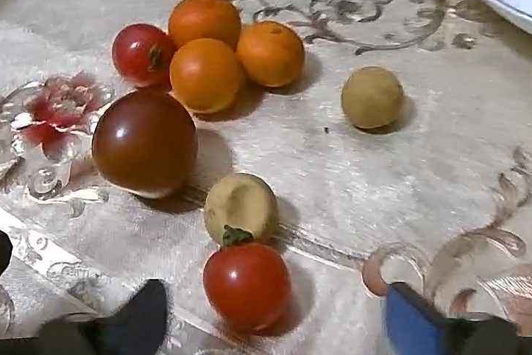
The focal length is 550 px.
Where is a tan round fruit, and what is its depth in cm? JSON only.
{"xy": [242, 206], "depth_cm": 18.7}
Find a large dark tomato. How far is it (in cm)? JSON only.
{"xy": [145, 142], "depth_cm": 19.2}
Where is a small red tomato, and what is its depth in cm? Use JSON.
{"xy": [246, 286], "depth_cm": 16.7}
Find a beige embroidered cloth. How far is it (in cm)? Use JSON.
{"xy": [465, 113], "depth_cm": 22.6}
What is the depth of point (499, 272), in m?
0.179
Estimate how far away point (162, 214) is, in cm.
21.1
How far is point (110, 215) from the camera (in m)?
0.214
